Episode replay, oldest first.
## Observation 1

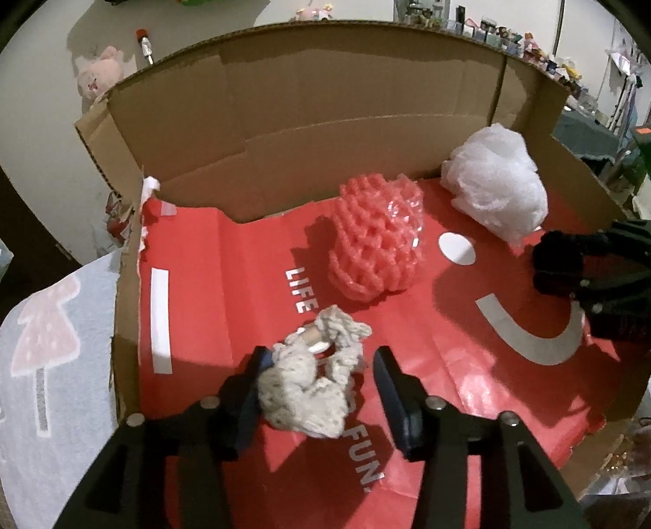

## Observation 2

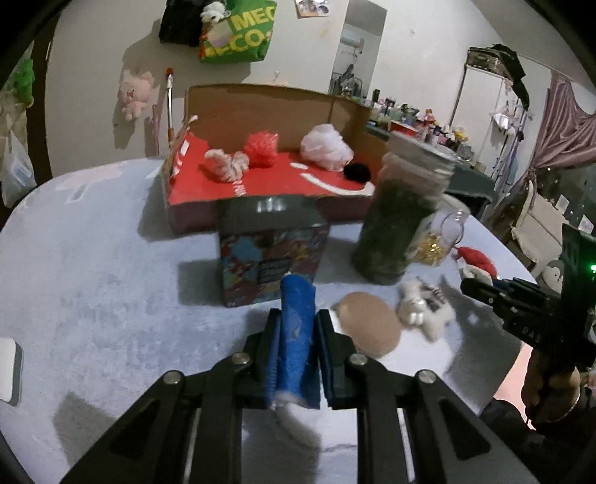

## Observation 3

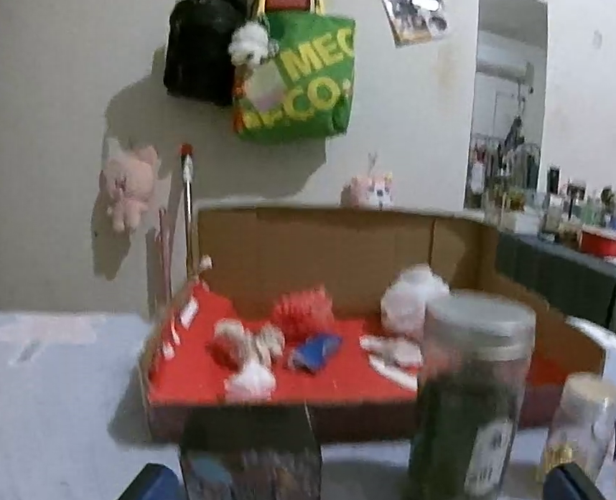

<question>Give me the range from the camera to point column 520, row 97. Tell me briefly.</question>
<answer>1.391 meters from the camera.</answer>
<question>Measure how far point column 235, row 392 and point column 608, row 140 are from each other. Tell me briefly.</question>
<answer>I'd say 1.780 meters.</answer>
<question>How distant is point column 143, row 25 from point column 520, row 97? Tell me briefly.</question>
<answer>Around 1.291 meters, point to point.</answer>
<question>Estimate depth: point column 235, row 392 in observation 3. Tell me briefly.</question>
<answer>Roughly 0.321 meters from the viewpoint.</answer>
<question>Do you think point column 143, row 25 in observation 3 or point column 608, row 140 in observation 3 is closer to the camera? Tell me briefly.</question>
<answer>Pretty sure it's point column 143, row 25 in observation 3.</answer>
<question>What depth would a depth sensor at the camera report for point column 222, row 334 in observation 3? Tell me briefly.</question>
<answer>Roughly 0.374 meters from the viewpoint.</answer>
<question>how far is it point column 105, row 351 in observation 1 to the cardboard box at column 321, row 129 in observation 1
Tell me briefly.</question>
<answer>Around 0.222 meters, point to point.</answer>
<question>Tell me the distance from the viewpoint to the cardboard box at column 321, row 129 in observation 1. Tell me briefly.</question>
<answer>0.159 meters from the camera.</answer>
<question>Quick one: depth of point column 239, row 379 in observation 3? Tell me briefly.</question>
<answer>0.327 meters.</answer>
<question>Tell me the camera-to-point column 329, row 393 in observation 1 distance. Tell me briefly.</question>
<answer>Roughly 0.102 meters from the viewpoint.</answer>
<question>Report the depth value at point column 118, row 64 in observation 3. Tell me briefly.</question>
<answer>Point column 118, row 64 in observation 3 sits about 1.258 meters away.</answer>
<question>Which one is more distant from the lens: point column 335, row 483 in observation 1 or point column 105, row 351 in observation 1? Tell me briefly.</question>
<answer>I'd go with point column 105, row 351 in observation 1.</answer>
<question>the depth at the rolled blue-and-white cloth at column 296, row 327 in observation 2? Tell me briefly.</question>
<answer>Estimated at 0.105 meters.</answer>
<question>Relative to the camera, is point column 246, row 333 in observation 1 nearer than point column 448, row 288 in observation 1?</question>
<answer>Yes</answer>
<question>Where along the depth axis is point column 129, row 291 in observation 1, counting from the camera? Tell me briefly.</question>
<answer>Close to 0.094 meters.</answer>
